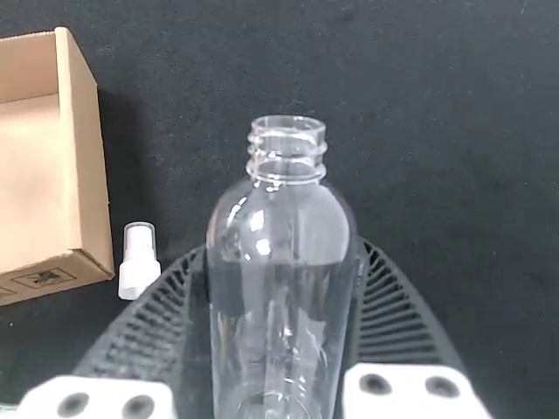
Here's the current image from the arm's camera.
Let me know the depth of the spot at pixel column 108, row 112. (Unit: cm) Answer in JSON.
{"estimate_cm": 29}
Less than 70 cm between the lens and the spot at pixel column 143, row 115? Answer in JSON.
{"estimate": true}
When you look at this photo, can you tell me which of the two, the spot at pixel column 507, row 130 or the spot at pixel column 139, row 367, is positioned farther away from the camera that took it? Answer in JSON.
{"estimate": "spot at pixel column 507, row 130"}
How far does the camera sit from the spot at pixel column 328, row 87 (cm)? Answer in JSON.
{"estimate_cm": 30}
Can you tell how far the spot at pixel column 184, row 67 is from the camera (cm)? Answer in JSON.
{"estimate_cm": 31}
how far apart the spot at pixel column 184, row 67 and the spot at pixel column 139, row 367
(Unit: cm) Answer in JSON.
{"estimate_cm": 27}
